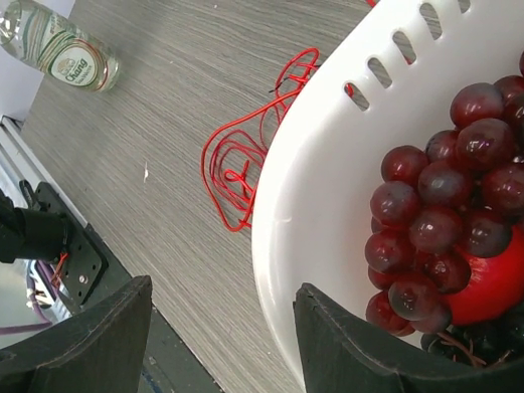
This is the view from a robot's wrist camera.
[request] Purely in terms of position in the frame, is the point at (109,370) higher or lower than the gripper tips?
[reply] lower
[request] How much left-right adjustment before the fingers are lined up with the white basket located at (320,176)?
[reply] 4.1 centimetres to the right
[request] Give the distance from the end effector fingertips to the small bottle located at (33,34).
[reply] 40.4 centimetres
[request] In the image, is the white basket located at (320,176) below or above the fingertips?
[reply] above
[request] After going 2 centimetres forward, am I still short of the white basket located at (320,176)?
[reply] yep
